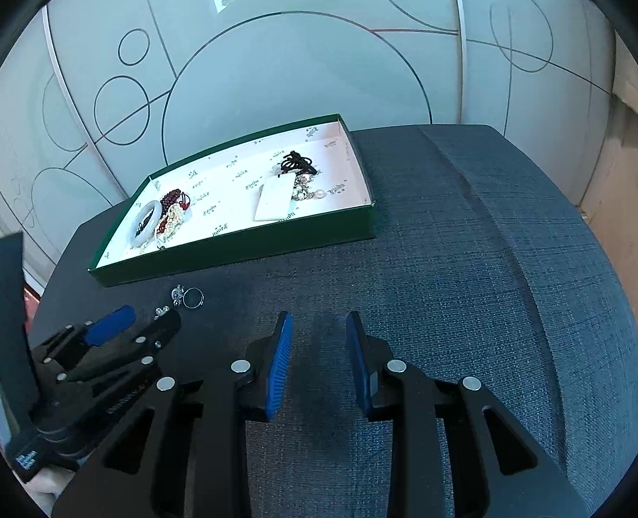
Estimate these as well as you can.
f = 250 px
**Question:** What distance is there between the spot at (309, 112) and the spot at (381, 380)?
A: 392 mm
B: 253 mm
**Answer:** A

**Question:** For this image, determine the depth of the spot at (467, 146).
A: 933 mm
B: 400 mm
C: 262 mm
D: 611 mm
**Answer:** C

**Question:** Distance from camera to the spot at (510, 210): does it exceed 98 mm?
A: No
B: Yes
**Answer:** B

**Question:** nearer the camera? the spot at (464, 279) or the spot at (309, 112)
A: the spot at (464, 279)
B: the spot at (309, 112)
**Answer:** A

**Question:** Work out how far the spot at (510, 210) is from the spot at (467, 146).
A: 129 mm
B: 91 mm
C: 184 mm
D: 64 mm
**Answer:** A

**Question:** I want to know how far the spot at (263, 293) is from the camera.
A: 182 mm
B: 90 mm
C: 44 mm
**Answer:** A

